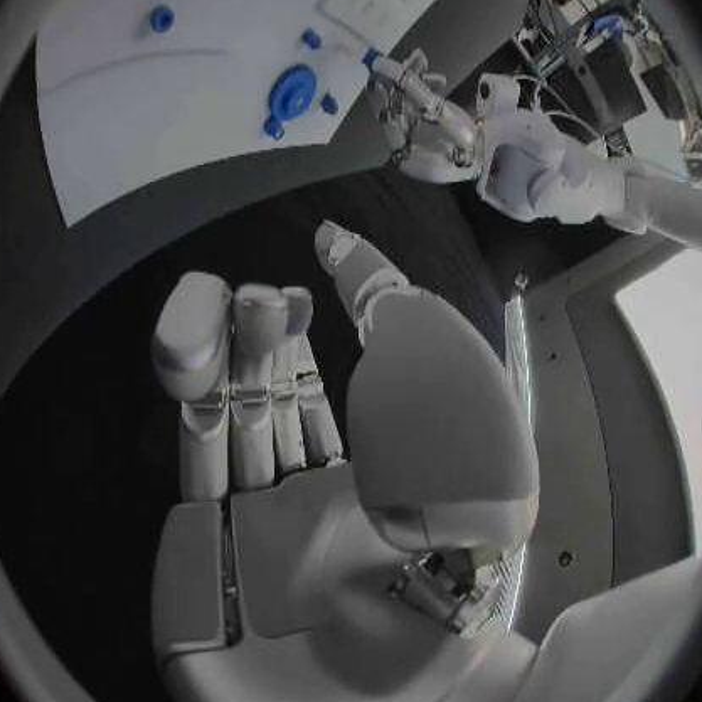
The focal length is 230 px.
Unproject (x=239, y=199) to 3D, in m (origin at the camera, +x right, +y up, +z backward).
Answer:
(-0.177, 0.192, -0.301)

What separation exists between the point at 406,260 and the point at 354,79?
40.08 inches

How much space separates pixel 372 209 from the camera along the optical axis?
1.123m

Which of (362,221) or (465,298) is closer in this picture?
(362,221)

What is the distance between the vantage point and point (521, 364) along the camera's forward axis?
77.33 inches

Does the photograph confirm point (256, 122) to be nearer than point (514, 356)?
Yes

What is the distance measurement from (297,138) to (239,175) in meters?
0.096

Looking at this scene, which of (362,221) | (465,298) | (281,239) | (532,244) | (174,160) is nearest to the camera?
(174,160)

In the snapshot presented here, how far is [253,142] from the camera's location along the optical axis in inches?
8.38

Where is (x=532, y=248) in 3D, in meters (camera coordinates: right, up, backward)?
(2.313, 1.002, -2.208)

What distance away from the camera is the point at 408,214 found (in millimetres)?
1380

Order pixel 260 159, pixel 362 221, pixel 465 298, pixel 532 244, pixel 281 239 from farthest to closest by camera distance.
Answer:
pixel 532 244 → pixel 465 298 → pixel 362 221 → pixel 281 239 → pixel 260 159

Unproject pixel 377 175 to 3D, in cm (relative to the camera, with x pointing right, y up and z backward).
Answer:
(17.8, 89.6, -127.4)

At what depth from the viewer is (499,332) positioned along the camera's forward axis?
6.969 ft

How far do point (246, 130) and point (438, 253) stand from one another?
1.575 metres

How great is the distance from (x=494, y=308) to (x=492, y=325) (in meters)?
0.324

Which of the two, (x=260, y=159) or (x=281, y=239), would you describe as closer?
(x=260, y=159)

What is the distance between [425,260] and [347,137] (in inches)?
43.13

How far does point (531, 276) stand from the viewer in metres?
2.375

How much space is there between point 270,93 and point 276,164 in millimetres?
133

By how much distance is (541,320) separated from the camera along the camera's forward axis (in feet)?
6.670

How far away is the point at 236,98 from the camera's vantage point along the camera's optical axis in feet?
0.472

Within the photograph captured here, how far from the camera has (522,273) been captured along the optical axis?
2424 mm
